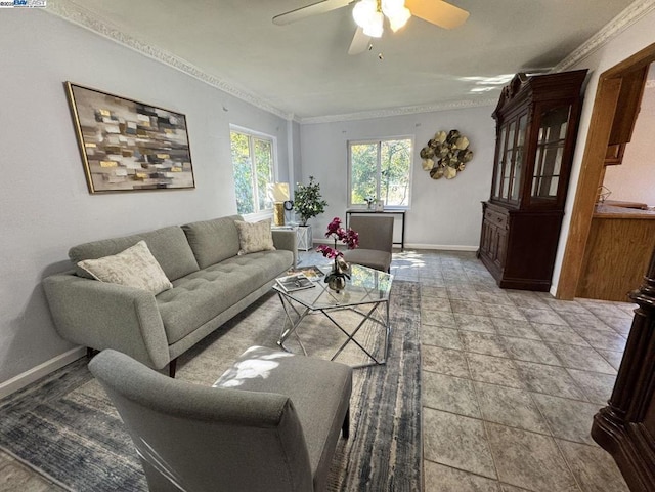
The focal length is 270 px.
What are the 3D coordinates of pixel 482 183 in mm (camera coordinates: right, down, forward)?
(2617, -1045, 4578)

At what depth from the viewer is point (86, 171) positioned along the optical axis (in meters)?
2.02

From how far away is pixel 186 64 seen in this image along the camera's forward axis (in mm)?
2777

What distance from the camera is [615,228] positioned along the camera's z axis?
2.67 m

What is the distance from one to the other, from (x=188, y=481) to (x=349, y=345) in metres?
1.46

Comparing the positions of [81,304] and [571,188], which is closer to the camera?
[81,304]

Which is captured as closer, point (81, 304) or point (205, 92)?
point (81, 304)

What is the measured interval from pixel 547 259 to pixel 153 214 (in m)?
4.12

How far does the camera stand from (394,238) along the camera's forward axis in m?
5.21

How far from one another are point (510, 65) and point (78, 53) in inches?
156

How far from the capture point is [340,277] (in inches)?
82.4

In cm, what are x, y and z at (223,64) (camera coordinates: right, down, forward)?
(-108, -189, 283)

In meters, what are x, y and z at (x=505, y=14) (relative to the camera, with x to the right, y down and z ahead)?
(1.33, -1.73, 2.04)

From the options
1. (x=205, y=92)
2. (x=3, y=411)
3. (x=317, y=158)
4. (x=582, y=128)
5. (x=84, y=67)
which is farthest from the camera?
(x=317, y=158)

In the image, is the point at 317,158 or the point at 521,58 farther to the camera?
the point at 317,158

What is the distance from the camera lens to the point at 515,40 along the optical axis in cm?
243

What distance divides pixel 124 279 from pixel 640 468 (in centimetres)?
280

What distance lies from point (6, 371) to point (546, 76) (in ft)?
15.9

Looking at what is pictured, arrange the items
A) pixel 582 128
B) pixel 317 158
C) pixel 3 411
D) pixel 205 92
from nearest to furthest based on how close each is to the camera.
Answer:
pixel 3 411 → pixel 582 128 → pixel 205 92 → pixel 317 158

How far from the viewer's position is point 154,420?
0.64 metres

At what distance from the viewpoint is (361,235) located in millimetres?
3463

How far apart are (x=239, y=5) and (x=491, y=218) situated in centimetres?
367

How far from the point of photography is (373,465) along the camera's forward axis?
4.03ft
